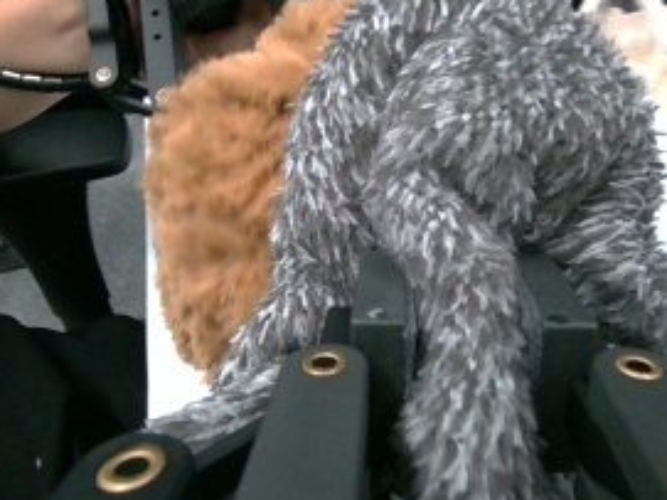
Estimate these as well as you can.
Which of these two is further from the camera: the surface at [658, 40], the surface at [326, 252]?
The surface at [658, 40].
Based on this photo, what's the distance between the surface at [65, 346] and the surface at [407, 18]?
Roughly 48.9 cm.
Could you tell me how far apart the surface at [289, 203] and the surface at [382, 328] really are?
Roughly 3.6 cm.
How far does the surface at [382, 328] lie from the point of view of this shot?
Roughly 7.6 cm.
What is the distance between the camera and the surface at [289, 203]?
Roughly 10.2 cm.
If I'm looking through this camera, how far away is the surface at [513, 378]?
Roughly 7.1 cm.
